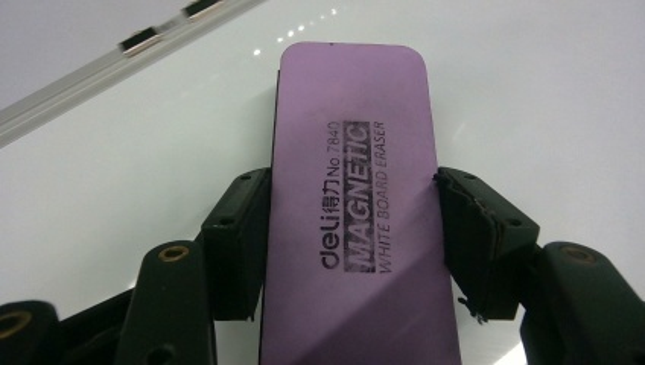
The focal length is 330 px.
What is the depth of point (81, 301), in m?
0.12
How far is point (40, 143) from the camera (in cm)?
14.2
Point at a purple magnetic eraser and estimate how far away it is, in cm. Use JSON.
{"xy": [359, 309], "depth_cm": 7.6}
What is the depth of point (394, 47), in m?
0.10
